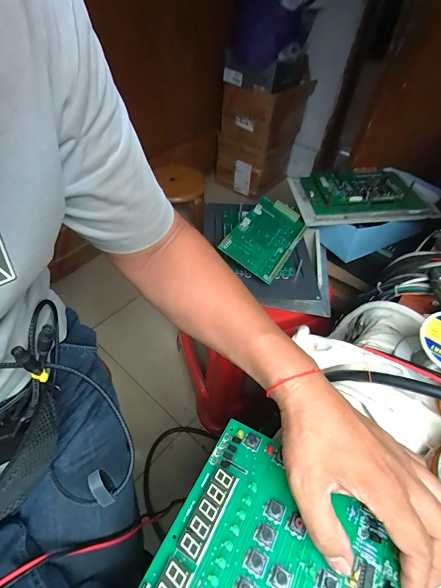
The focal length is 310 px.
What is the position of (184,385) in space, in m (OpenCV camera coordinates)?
(-0.110, 0.283, 0.964)

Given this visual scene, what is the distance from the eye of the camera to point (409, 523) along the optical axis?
20.5 cm

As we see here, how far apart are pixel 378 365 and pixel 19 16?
1.284 ft

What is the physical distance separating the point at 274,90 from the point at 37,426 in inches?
51.57

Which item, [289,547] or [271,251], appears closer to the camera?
[289,547]

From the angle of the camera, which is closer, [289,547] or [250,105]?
[289,547]

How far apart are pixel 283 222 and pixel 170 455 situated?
701mm

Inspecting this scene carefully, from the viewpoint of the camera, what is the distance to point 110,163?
0.745 feet

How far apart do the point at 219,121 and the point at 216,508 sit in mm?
1550

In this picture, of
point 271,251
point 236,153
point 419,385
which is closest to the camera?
point 419,385

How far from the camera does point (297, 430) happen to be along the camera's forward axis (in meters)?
0.235

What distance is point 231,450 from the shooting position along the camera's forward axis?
0.288 m

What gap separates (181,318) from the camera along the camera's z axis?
31.3cm

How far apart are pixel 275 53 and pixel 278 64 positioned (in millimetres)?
36

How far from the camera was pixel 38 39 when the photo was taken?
6.24 inches

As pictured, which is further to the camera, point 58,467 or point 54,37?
point 58,467

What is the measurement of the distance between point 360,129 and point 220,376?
110.3cm

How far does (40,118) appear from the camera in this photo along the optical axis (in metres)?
0.172

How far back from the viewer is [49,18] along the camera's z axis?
0.527 feet

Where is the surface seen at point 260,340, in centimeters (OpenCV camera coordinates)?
(3.6, 4.1, 27.4)

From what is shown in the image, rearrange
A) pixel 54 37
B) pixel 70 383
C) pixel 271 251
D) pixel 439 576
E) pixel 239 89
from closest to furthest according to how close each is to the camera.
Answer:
pixel 54 37
pixel 439 576
pixel 70 383
pixel 271 251
pixel 239 89

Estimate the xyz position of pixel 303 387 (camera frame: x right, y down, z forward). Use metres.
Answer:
(0.067, 0.075, 0.252)

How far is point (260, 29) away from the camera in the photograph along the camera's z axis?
1.064m
